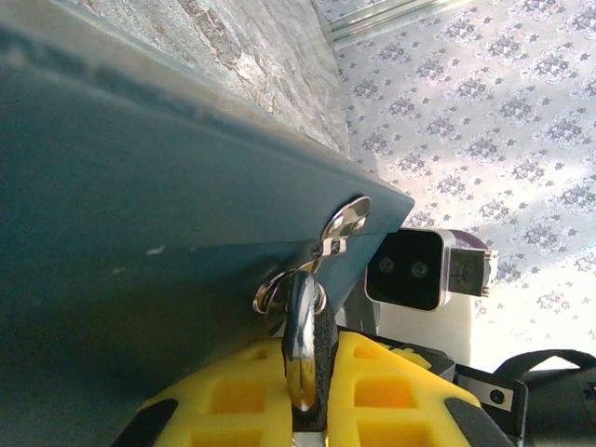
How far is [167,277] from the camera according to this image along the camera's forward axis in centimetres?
6.4

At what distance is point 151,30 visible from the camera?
23.9 centimetres

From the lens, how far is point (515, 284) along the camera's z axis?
647mm

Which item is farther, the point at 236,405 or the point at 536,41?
the point at 536,41

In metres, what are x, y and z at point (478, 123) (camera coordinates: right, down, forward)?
(0.327, -0.187, 0.675)

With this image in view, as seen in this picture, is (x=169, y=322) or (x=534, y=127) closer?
(x=169, y=322)

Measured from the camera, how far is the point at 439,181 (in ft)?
2.299

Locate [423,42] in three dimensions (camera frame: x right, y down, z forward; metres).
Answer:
(0.238, -0.358, 0.714)

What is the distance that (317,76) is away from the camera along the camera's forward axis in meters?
0.560

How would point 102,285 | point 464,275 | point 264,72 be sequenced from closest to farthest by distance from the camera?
1. point 102,285
2. point 464,275
3. point 264,72

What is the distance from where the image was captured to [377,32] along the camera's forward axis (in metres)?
0.746

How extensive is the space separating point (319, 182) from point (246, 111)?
2.9cm

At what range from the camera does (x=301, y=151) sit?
75mm

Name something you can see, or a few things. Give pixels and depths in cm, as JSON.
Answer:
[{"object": "metal clasp", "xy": [345, 222], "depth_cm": 10.8}]

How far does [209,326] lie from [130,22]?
0.718 ft

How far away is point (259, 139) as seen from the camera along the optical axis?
63 mm

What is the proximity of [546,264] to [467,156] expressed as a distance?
23.3 cm

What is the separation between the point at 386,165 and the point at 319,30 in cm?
28.2
